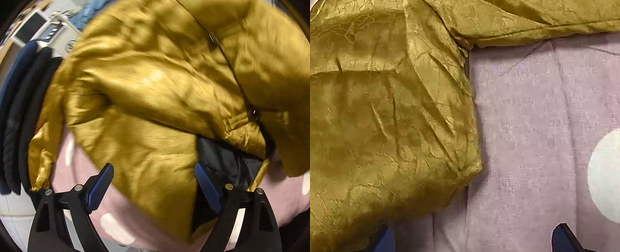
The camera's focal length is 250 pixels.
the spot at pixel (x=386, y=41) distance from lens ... 20.6 cm
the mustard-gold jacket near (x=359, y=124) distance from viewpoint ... 17.6 cm
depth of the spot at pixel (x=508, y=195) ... 21.1 cm
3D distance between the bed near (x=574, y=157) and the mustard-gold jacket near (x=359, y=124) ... 17.2 cm
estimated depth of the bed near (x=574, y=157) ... 19.1 cm
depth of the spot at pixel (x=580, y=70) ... 19.8 cm
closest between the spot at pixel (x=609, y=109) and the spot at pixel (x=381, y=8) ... The spot at pixel (x=609, y=109)
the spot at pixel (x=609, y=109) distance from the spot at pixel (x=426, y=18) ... 17.7 cm
